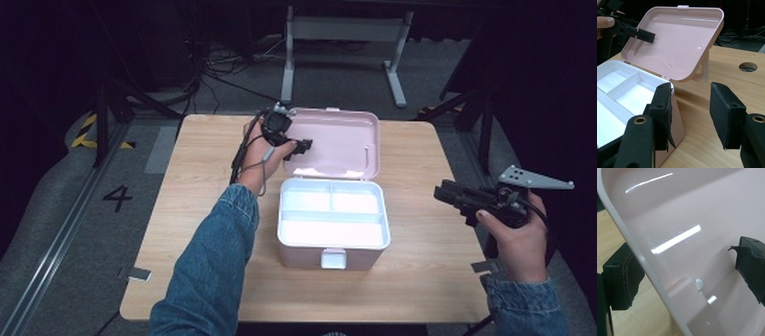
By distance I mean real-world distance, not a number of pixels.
direct distance the spot at (675, 134)–the spot at (643, 26): 0.28 m.
the spot at (632, 92) depth estimate: 0.29 m.
spatial distance the spot at (740, 40) to the spot at (647, 122): 2.07 m.
the spot at (754, 118) depth estimate: 0.07 m.
the spot at (740, 40) depth: 1.90 m.
